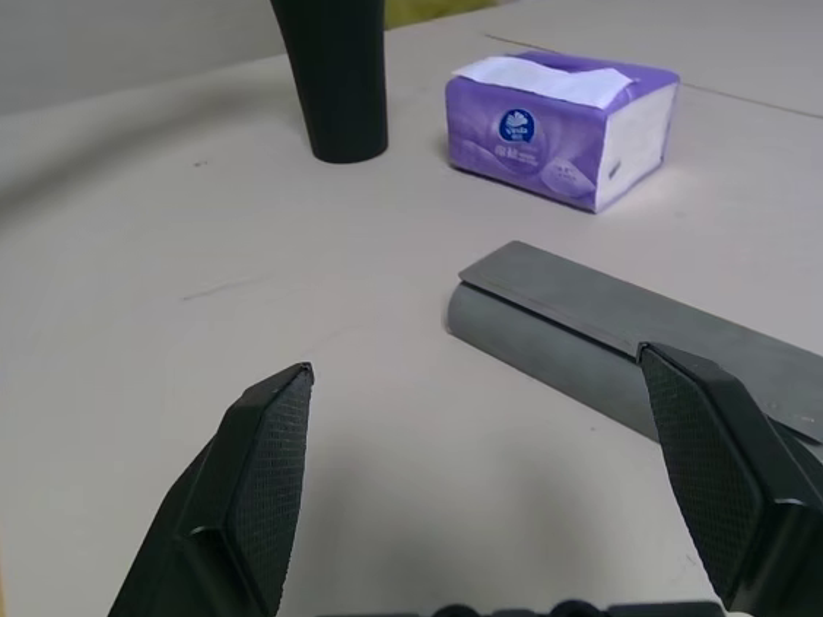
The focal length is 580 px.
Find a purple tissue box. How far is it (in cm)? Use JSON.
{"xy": [578, 137], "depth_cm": 33.2}
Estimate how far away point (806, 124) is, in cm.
44.2
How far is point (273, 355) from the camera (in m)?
0.274
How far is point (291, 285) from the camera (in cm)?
31.8
